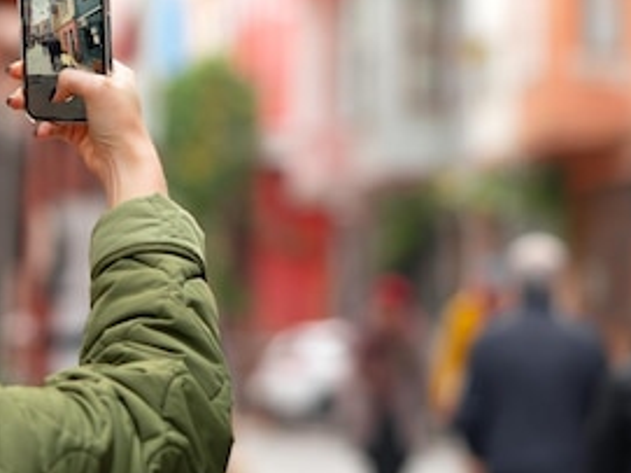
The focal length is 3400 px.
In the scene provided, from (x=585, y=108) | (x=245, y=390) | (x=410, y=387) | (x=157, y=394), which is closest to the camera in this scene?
(x=157, y=394)

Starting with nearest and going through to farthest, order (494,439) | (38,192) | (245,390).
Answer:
(494,439) < (38,192) < (245,390)

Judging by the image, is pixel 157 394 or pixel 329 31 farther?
pixel 329 31

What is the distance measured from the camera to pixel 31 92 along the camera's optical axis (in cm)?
333

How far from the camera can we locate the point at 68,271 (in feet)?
72.8

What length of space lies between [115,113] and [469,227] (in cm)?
4715

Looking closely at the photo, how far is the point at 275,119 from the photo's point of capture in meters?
65.2

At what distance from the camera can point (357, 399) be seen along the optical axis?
25985 mm

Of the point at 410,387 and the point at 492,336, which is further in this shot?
the point at 410,387

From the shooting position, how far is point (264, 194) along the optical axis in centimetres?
6730

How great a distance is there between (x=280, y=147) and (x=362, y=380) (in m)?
37.3

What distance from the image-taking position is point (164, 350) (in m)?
3.20

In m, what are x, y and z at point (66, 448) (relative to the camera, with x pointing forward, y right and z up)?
(3.06, -0.22, -0.19)

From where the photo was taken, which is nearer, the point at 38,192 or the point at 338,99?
the point at 38,192

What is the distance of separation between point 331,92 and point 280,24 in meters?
5.36

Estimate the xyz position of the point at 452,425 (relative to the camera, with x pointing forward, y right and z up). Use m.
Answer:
(15.05, 0.61, -0.83)

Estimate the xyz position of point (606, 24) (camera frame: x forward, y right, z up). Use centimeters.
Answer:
(4155, 355, 258)

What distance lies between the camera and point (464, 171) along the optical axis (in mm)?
47596

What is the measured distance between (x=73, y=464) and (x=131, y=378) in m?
0.14

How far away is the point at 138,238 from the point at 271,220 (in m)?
63.2

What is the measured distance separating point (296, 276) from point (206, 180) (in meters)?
5.72

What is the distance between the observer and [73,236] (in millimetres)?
22311

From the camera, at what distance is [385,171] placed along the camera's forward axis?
51663 mm
